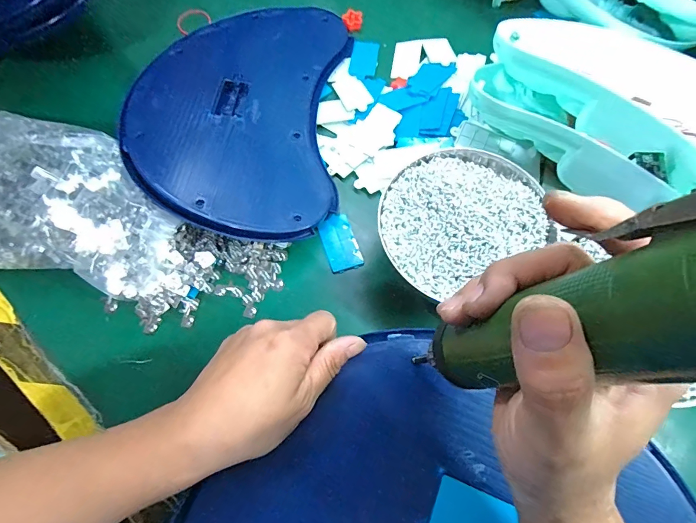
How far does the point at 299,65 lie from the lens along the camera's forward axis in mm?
445

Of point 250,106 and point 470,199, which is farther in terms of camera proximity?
point 250,106

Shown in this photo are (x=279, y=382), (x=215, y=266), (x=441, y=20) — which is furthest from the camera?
(x=441, y=20)

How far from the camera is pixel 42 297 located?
0.352 metres

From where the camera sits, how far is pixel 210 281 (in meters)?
0.364

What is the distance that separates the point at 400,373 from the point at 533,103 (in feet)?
1.127

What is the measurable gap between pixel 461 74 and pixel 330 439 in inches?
16.15

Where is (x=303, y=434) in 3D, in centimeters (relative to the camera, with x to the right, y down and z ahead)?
(-3.1, 12.3, 26.6)

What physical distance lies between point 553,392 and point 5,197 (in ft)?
1.466

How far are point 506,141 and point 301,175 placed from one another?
0.729ft

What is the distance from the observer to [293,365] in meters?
0.234

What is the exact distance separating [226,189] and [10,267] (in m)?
0.213

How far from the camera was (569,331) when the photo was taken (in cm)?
11.3

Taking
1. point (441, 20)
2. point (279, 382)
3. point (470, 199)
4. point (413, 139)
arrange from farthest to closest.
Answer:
1. point (441, 20)
2. point (413, 139)
3. point (470, 199)
4. point (279, 382)

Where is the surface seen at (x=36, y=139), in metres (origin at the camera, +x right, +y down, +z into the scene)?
(-0.302, -0.118, 0.363)

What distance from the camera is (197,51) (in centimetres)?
44.4

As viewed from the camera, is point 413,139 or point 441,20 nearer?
point 413,139

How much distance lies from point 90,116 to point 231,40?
279mm

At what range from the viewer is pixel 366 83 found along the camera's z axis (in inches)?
17.46

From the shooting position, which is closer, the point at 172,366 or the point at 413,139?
the point at 172,366

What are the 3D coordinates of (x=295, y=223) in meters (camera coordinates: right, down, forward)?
(-0.050, -0.036, 0.358)

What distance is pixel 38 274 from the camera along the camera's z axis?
1.166 feet

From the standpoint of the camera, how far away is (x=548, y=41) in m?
0.390
